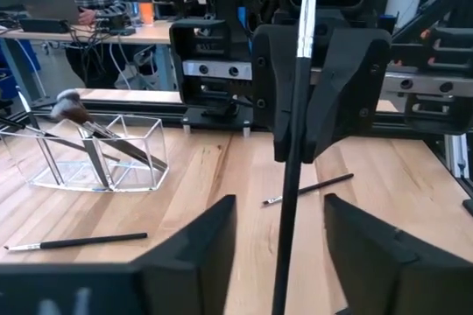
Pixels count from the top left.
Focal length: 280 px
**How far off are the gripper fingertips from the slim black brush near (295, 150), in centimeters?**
2.4 centimeters.

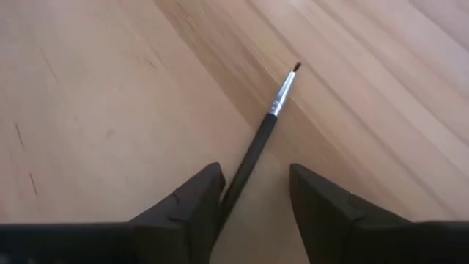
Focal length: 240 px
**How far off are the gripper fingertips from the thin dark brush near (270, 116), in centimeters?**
2.7 centimeters.

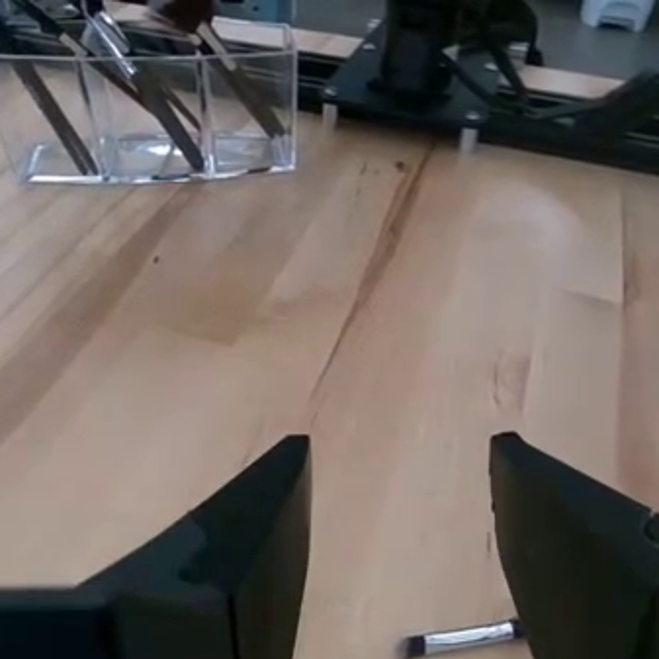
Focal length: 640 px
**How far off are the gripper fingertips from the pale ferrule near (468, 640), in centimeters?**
13.0 centimeters.

